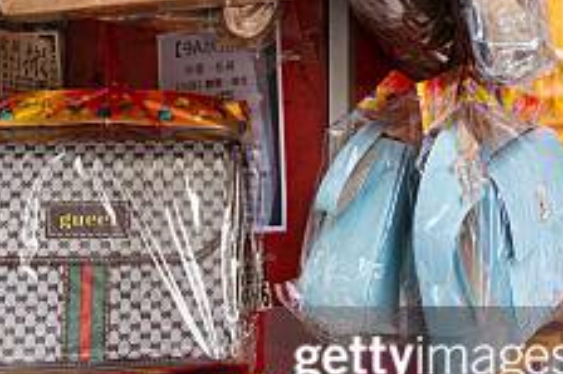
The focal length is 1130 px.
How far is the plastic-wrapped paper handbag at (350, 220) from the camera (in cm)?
137.3
